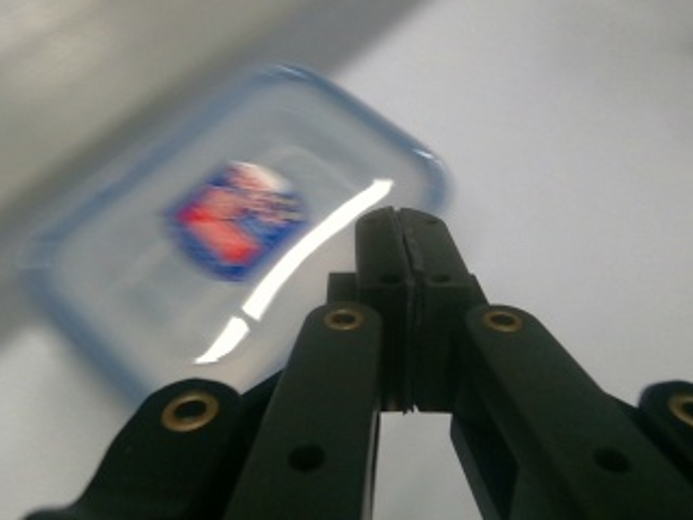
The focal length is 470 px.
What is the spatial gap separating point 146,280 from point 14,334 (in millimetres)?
51

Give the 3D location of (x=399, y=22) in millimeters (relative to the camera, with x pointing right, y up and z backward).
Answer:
(30, 133, -261)

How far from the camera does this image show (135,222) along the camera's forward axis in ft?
0.670

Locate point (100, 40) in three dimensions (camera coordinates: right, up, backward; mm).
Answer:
(-121, 108, -233)

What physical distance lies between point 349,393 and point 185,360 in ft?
0.439

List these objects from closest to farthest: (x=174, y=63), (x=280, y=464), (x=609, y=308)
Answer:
(x=280, y=464) < (x=609, y=308) < (x=174, y=63)

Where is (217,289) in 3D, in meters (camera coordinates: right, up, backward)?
(-0.052, -0.012, -0.192)

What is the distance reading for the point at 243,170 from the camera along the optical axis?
0.712 ft

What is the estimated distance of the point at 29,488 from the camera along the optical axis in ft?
0.521

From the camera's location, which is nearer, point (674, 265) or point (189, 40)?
point (674, 265)

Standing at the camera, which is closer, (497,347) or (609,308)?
(497,347)

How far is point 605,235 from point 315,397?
0.190 metres

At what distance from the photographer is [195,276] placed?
0.637 ft

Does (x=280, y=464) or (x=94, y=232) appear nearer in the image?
(x=280, y=464)

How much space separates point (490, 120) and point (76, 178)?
0.196 metres

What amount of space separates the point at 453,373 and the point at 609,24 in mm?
275

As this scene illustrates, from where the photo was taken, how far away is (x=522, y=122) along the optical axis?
23.2 centimetres

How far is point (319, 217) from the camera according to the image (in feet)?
0.679

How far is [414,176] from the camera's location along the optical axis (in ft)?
0.712

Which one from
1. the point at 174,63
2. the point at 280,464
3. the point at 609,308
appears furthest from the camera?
the point at 174,63

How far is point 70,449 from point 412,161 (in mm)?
179

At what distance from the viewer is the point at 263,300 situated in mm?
191

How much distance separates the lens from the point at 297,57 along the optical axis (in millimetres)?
247
